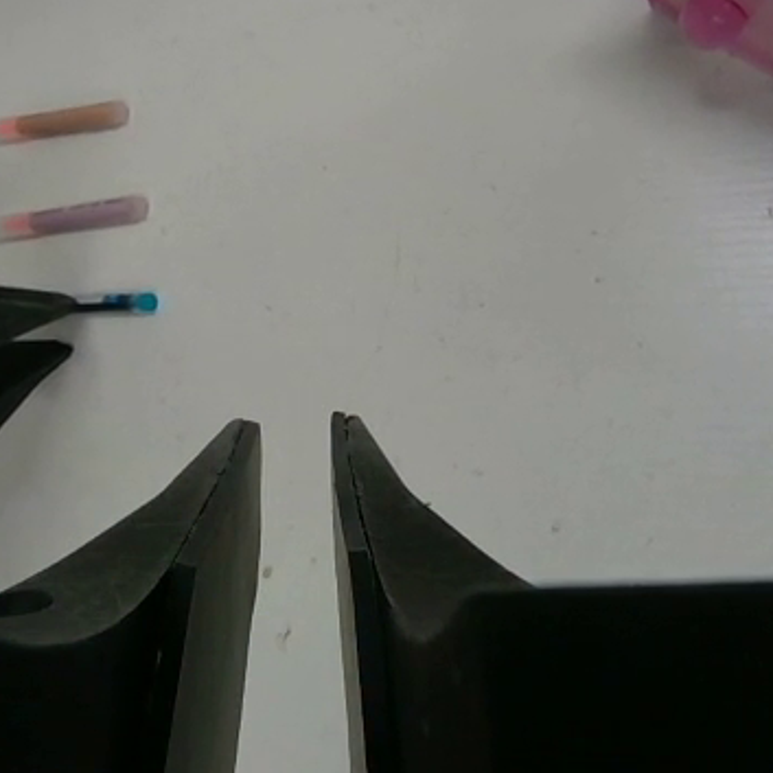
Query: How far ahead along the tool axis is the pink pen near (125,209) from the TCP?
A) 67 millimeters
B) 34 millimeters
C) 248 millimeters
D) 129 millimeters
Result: C
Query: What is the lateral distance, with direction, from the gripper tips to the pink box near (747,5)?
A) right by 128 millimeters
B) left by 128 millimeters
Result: A
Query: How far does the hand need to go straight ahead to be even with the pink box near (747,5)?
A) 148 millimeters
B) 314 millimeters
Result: A
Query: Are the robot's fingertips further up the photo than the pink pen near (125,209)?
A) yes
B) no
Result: B
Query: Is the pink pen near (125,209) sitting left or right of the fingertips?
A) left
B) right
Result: A
